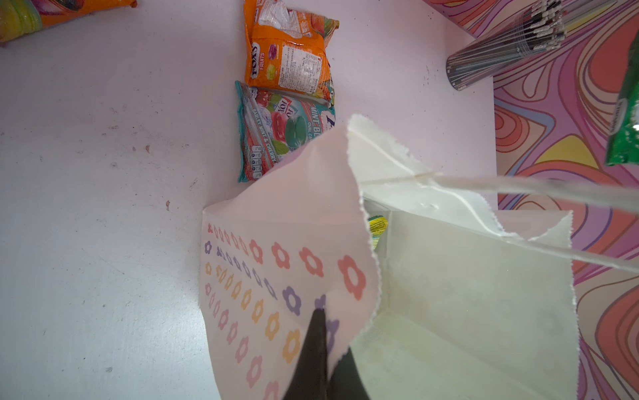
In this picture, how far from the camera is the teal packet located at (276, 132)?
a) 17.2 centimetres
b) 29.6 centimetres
b
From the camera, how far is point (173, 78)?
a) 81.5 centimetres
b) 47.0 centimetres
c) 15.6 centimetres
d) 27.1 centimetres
d
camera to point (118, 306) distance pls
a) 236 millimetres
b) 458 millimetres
a
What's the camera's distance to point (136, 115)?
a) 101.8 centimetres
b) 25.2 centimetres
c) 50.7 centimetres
b
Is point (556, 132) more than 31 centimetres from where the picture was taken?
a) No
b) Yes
b
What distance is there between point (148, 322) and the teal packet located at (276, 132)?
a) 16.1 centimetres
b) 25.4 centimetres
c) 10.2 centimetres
b
